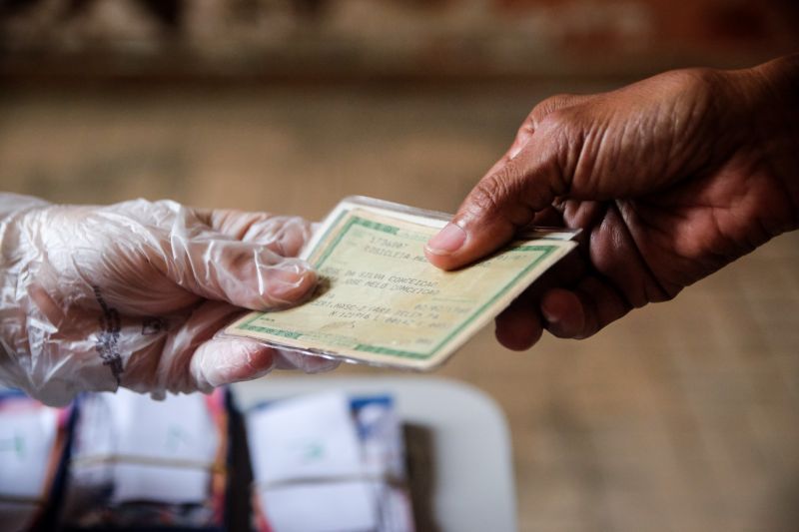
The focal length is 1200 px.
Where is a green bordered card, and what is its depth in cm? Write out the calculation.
Location: (399, 290)
Edge pixels: (225, 332), (572, 246)
Size in pixels = sqrt((572 - 225)**2 + (332 - 246)**2) = 357 px
Physical size ~ 12.0 cm
Distance = focal length * physical size / size in pixels = 1200 * 12.0 / 357 = 40.3 cm
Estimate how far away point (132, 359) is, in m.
0.433
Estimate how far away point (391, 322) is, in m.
0.389
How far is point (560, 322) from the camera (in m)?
0.435
